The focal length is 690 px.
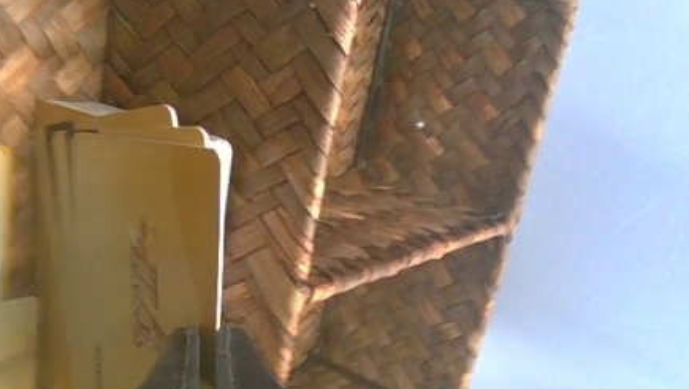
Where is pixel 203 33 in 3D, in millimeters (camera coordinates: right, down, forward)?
(-34, -38, 164)

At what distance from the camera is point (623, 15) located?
46.3 centimetres

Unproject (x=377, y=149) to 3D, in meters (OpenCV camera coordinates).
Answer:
(0.013, -0.019, 0.308)

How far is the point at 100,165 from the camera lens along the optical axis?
5.87 inches

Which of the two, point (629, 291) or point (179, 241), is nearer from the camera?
point (179, 241)

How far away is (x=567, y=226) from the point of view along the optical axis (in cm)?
49.9

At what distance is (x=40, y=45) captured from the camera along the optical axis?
16.4cm

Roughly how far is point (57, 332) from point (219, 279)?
0.210 ft

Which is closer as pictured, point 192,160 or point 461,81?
point 192,160

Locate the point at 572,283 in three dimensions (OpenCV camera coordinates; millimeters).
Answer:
(154, 63, 504)

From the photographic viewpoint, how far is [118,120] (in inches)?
5.69

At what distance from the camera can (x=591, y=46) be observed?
0.474 metres

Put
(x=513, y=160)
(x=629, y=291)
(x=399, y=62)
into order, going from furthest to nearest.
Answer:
(x=629, y=291) → (x=399, y=62) → (x=513, y=160)

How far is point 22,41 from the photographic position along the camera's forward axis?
0.160 meters

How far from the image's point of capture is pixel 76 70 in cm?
17.5

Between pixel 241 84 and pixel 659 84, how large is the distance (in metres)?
0.368

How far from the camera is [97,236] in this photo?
15.2 cm

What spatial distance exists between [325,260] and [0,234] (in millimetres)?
89

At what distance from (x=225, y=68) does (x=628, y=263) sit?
392mm

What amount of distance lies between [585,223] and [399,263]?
1.041 feet

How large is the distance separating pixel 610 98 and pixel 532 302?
149 millimetres

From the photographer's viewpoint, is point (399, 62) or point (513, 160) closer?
point (513, 160)

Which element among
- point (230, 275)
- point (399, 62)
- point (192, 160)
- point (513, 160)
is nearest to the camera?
point (192, 160)
